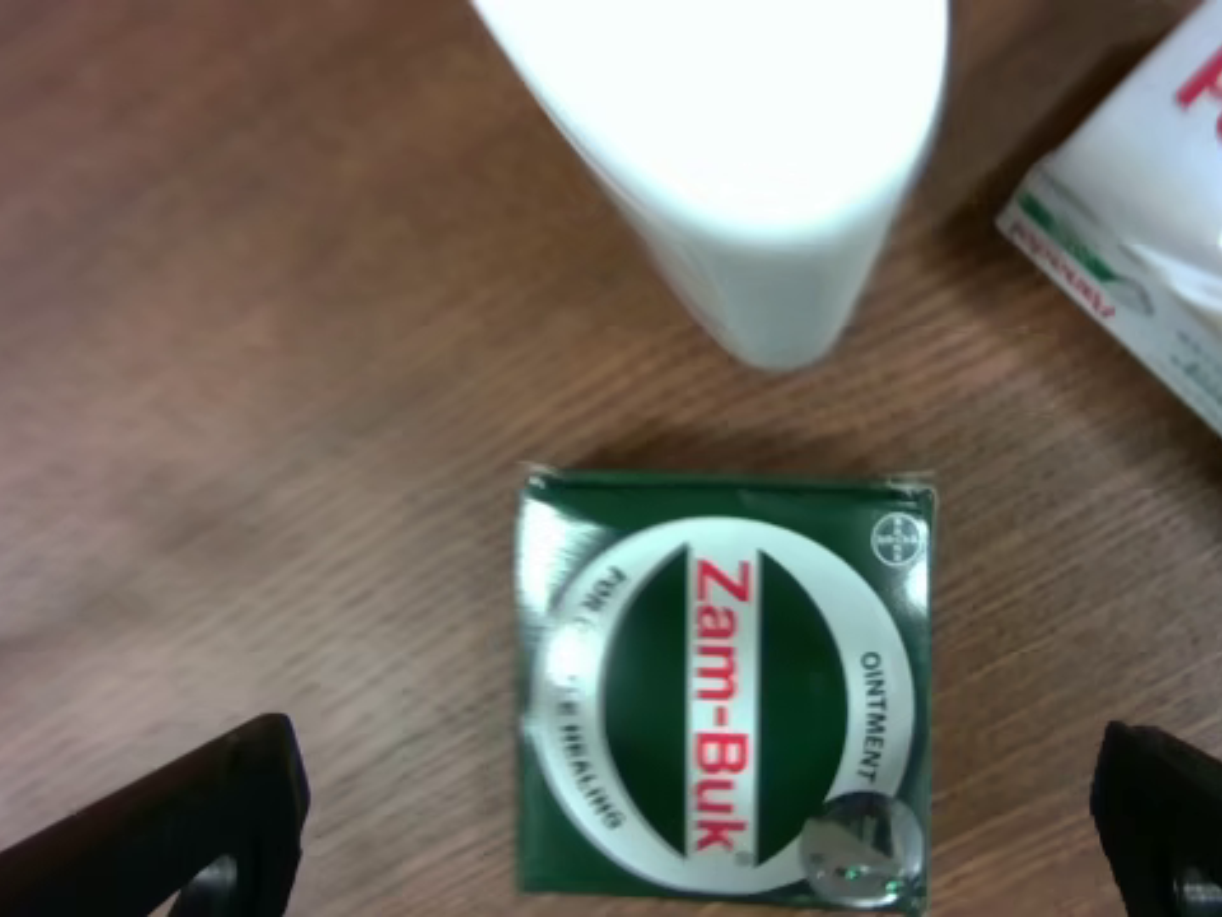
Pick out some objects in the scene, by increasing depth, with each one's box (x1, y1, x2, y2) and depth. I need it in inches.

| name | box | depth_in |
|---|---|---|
| white plastic bottle | [476, 0, 947, 369] | 2.1 |
| green ointment box | [517, 469, 934, 912] | 4.6 |

